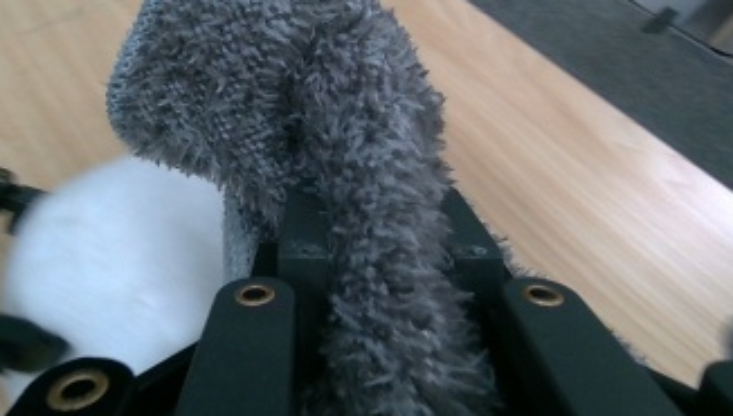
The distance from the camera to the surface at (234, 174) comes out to 10.3 cm.
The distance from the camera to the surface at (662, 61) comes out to 129.5 cm.
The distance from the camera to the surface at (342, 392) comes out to 7.4 cm.
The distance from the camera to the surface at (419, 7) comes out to 38.6 cm.
